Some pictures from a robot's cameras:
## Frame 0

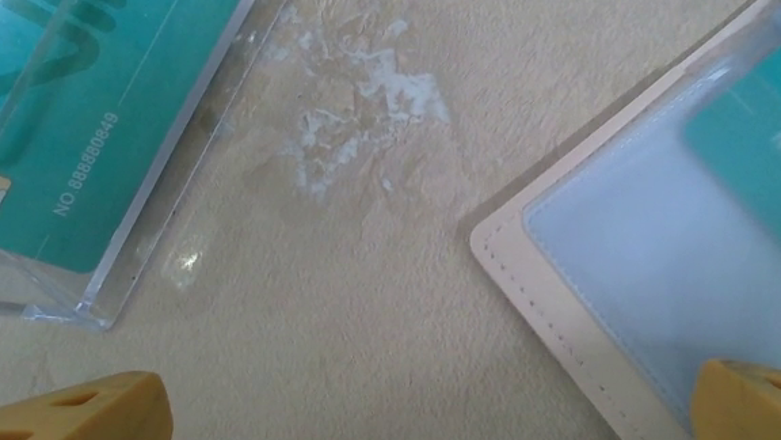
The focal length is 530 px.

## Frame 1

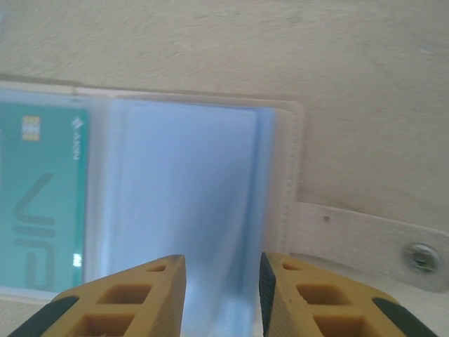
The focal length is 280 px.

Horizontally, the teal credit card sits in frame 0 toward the left.
